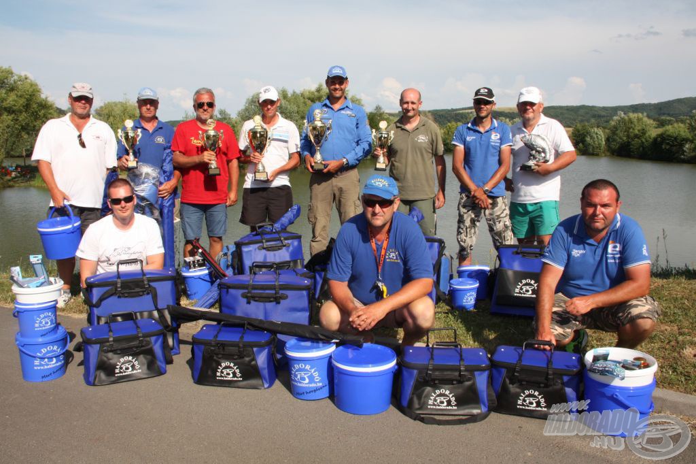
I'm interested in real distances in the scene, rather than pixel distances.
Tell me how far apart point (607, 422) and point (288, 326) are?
2.13m

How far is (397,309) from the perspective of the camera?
388 centimetres

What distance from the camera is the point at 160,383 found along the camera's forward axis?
3.75 metres

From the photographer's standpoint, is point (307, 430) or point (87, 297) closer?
point (307, 430)

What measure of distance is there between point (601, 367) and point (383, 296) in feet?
4.85

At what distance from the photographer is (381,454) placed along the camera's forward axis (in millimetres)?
2865

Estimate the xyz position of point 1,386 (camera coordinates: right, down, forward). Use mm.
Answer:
(-2445, 1085, 3738)

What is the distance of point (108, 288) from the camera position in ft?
13.4

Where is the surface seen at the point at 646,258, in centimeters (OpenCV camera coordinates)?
(203, 18, 362)

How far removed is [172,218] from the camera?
597cm

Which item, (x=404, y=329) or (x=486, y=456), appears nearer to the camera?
(x=486, y=456)

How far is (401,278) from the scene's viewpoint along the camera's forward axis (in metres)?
3.92

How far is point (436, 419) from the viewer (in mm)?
3164

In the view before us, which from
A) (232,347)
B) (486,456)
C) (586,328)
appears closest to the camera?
(486,456)

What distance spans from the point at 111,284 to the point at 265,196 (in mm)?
2191

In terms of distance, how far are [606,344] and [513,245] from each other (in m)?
1.15

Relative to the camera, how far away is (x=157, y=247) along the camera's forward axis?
4.64m

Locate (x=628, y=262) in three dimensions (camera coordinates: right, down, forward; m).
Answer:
(1.93, 0.21, 3.66)

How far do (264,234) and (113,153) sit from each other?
1976mm

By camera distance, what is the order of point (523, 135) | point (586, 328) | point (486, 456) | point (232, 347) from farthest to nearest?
point (523, 135)
point (586, 328)
point (232, 347)
point (486, 456)

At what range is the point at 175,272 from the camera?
431 cm

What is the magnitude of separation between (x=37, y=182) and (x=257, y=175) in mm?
28373

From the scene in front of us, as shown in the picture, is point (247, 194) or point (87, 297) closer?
point (87, 297)
